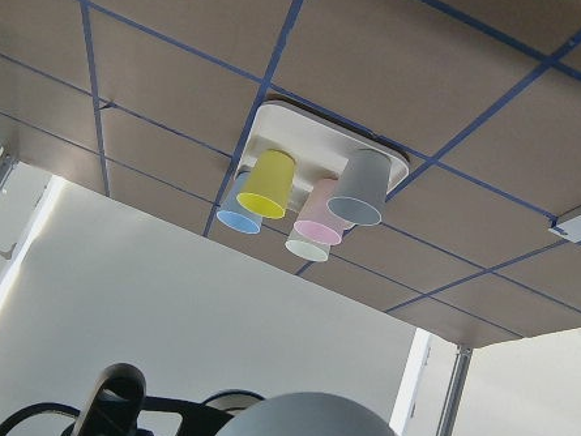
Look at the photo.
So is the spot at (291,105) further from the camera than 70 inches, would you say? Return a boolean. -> False
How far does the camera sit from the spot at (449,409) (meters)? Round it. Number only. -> 1.55
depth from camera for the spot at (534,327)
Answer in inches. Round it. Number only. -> 49
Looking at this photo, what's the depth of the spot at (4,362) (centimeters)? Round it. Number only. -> 200
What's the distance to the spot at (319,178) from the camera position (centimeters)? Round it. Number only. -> 95
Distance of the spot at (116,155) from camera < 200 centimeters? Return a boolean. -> True
